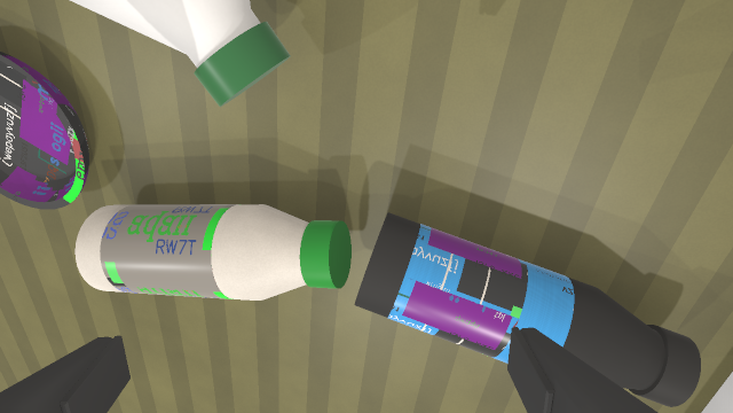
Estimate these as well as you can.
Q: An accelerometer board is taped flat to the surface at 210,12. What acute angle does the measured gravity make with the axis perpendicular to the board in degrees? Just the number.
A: 46
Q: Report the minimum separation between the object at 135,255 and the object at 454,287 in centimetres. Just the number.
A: 0.7
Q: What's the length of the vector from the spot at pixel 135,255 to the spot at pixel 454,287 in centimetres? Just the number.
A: 14.2
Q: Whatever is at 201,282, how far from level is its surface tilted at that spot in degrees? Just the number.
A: 4
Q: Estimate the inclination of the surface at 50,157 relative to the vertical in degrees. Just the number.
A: 90
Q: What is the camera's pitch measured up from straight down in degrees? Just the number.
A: 34
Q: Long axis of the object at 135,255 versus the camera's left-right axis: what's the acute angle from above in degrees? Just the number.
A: 9
